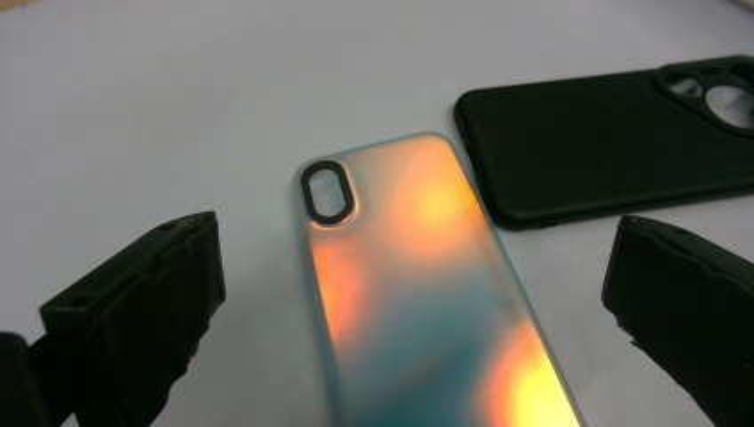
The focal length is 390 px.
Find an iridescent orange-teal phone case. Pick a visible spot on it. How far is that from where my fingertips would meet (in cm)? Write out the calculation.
Where the fingertips would meet: pixel (409, 239), depth ≈ 11.4 cm
Iridescent orange-teal phone case: pixel (427, 338), depth ≈ 13.8 cm
Ahead = object depth - fingertip depth = 13.8 - 11.4 = 2.4 cm
Right of the fingertips ≈ 0.8 cm
Down from the fingertips ≈ 3.7 cm
Distance = √(ahead² + right² + down²) = √(2.4² + 0.8² + 3.7²) = 4.5 cm
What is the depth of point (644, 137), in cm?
17.7
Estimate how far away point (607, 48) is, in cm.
22.2
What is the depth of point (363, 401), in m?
0.128
